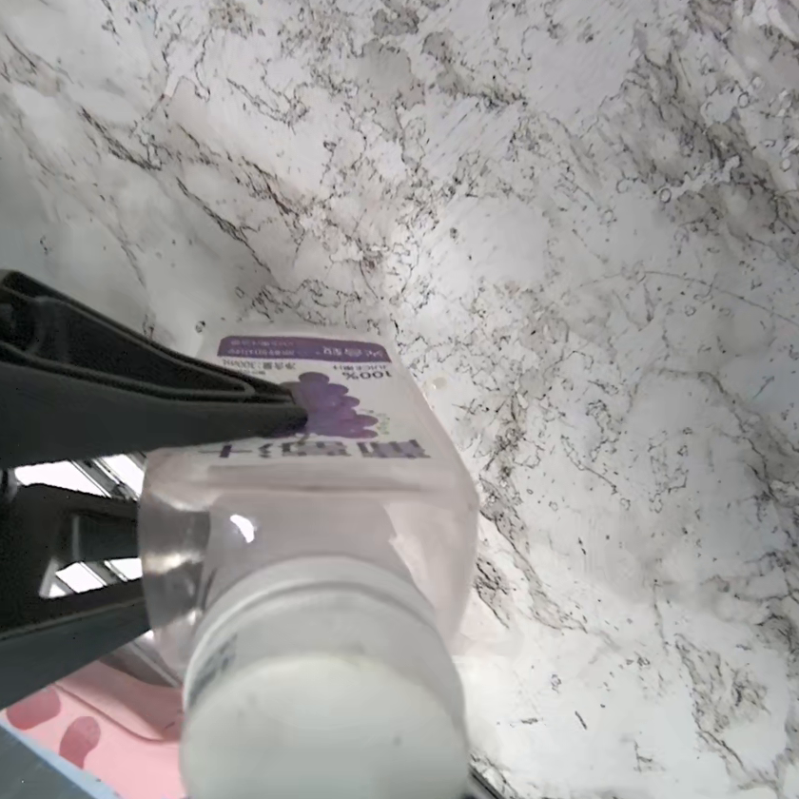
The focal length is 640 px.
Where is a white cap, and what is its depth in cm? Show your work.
Position in the image: (299, 798)
Endpoints: (185, 716), (463, 716)
Apparent size = 463 - 185 = 278 px
Actual size ≈ 3.7 cm
Depth = focal length * actual size / apparent size = 640 * 3.7 / 278 = 8.5 cm
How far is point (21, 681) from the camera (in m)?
0.142
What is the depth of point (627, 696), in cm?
33.3
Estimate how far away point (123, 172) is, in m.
0.247
